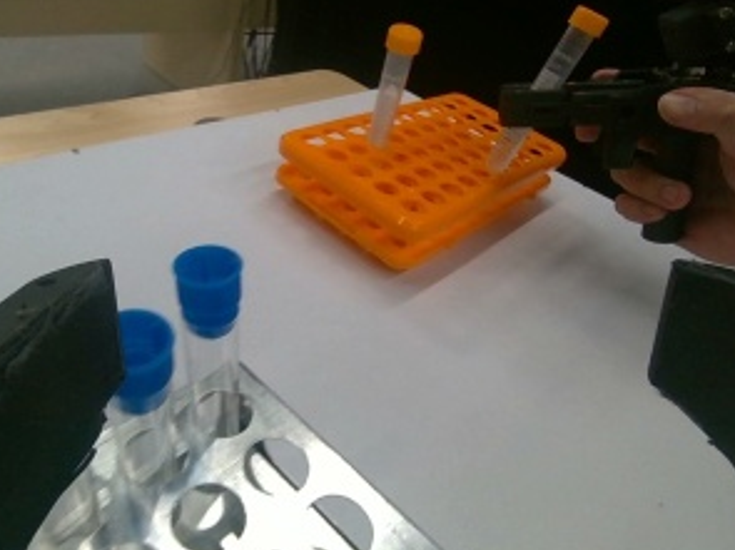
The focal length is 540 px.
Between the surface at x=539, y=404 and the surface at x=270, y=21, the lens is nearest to the surface at x=539, y=404.
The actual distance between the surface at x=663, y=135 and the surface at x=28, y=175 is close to 40.5 centimetres.
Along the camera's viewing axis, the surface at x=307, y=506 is 14.4 centimetres out.
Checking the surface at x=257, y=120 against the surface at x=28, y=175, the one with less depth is the surface at x=28, y=175.
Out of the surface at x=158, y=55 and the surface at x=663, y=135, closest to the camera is the surface at x=663, y=135.
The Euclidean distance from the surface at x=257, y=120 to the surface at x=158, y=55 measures 189.7 centimetres.
